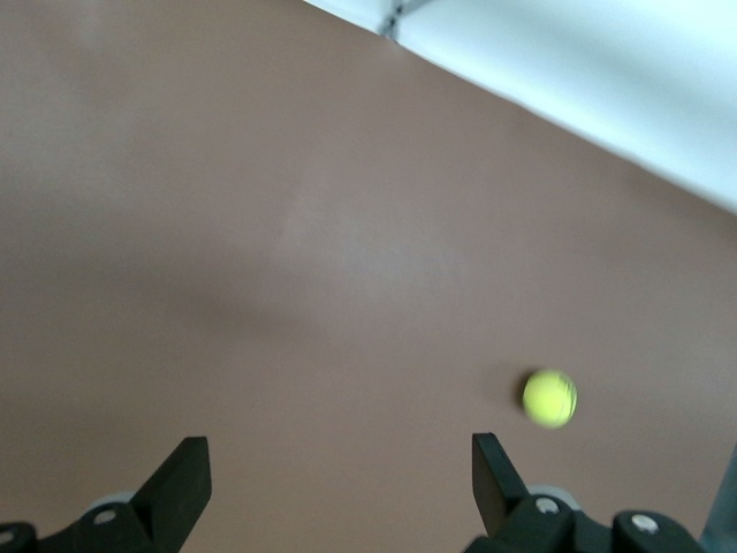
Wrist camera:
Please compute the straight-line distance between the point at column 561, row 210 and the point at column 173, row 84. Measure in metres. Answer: 0.528 m
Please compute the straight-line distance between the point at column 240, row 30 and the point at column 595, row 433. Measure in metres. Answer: 0.729 m
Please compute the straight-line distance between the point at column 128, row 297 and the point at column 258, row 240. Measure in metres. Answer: 0.172 m
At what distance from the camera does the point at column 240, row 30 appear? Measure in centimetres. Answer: 53.9 cm
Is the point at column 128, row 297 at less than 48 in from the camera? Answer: yes
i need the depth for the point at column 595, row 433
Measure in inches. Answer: 25.5 in
